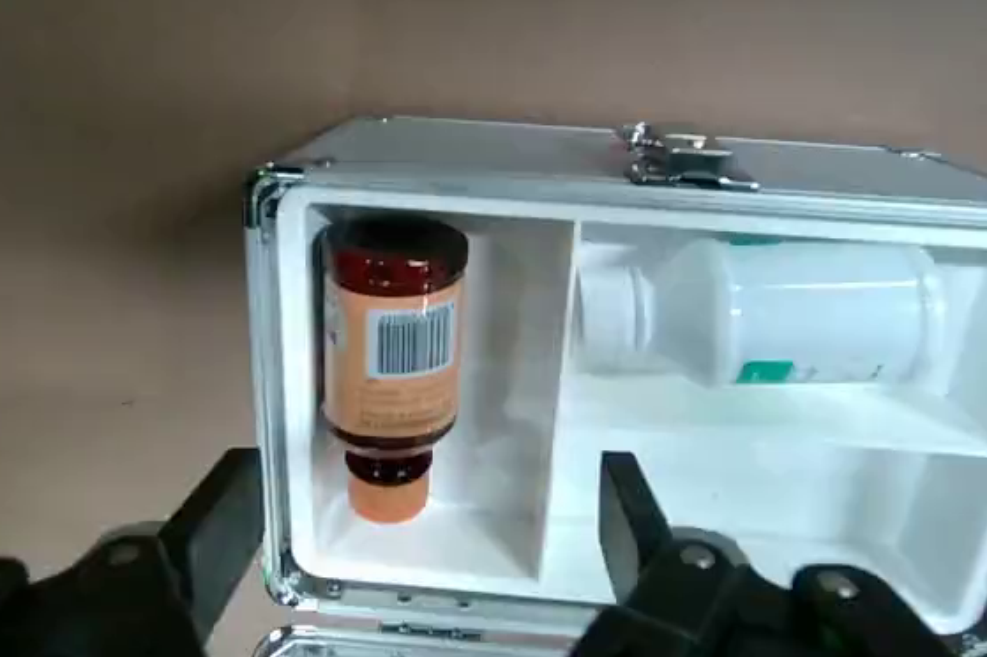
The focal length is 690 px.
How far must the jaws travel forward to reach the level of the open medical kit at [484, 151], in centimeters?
Roughly 8.2 cm ahead of the tips.
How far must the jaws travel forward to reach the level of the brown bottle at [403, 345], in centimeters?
Roughly 4.6 cm ahead of the tips.
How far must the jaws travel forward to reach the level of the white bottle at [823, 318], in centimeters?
Roughly 4.0 cm ahead of the tips.
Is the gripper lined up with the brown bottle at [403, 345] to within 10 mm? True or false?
false
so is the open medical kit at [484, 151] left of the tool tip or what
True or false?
false
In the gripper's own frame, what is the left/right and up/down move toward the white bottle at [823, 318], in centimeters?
It's 10.6 cm right and 2.6 cm up in the gripper's frame.
